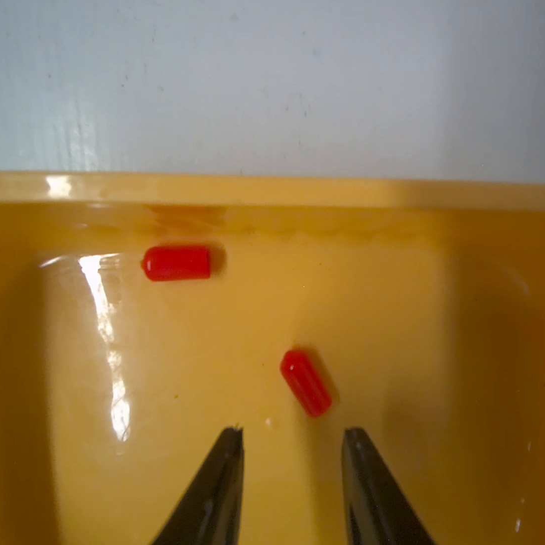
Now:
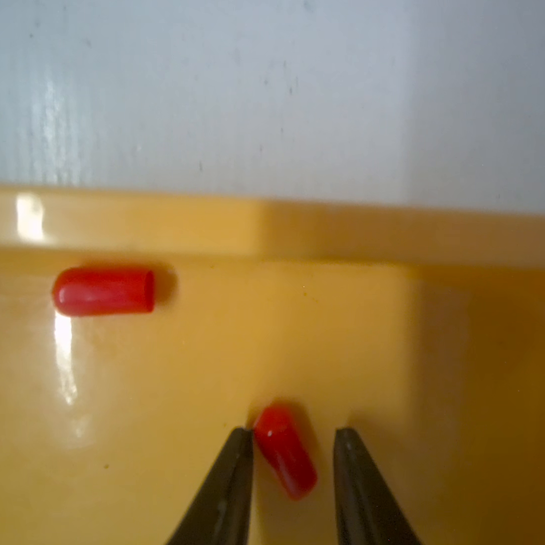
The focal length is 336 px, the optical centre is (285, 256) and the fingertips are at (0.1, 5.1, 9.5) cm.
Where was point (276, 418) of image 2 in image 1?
[296, 357]
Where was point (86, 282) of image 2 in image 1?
[164, 256]
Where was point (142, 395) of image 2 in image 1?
[202, 343]
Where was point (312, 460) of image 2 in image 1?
[327, 390]
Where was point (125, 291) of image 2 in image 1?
[190, 262]
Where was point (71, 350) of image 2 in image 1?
[151, 309]
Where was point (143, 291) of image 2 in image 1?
[203, 262]
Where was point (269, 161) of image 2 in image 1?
[291, 166]
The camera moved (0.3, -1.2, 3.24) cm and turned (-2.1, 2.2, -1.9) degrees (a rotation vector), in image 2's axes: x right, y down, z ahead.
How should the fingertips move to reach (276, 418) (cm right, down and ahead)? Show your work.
Same point in image 1: (296, 357)
Lens distortion: small
Without the rotation = (296, 357) rotated by (2.1, -2.2, 1.9) degrees = (280, 344)
Shift in y = 344 − 418 = -74 px
Pixels from centre = 344 − 256 = 88 px
Depth = (focal length × move down − pixels from centre × move ahead) / shift = (336 × (-1.2) − 88 × 3.24) / (-74) = (-403.2 − 285.12) / (-74) = -688.32 / (-74) = 9.3 cm
Right of the camera ≈ -0.3 cm
Down from the camera ≈ 4.2 cm
From the fingertips = (right, down, depth) − fingertips = (-0.3, 4.2, 9.3) − (0.1, 5.1, 9.5) = (-0.4, -0.9, -0.2) cm
Between the fingers? yes
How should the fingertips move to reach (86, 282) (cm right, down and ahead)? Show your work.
Same point in image 1: (164, 256)
Lens distortion: small
Without the rotation = (164, 256) rotated by (2.1, -2.2, 1.9) degrees = (149, 239)
Shift in x = 149 − 86 = 63 px
Pixels from centre = 149 − 285 = -136 px
Depth = (focal length × move right − pixels from centre × move ahead) / shift = (336 × 0.3 − (-136) × 3.24) / 63 = (100.8 − (-440.64)) / 63 = 541.44 / 63 = 8.6 cm
Right of the camera = (x − centre x) × depth / focal length = (86 − 285) × 8.6 / 336 = -5.1 cm
Down from the camera = (y − centre y) × depth / focal length = (282 − 256) × 8.6 / 336 = 0.7 cm
From the fingertips = (right, down, depth) − fingertips = (-5.1, 0.7, 8.6) − (0.1, 5.1, 9.5) = (-5.2, -4.4, -0.9) cm
Between the fingers? no
